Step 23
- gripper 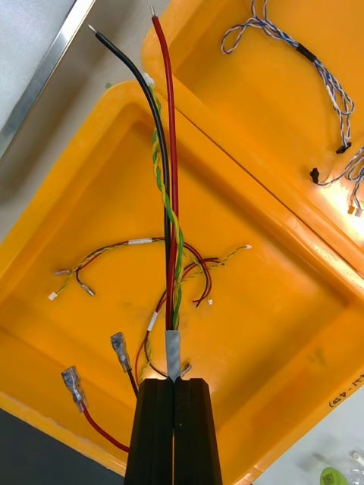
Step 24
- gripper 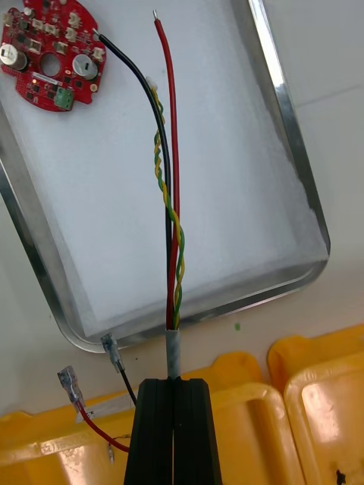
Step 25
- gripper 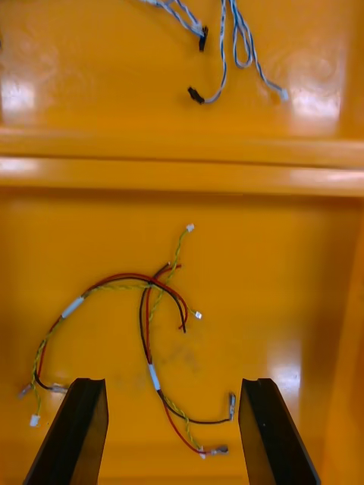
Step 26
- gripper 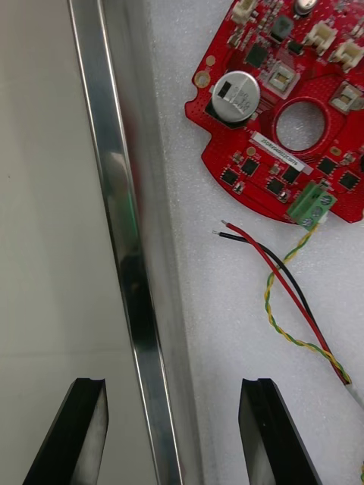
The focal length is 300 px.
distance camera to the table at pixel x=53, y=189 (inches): 5.4
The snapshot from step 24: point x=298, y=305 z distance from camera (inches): 12.0
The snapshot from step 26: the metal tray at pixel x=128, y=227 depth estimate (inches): 4.2
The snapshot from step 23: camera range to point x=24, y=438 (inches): 14.2
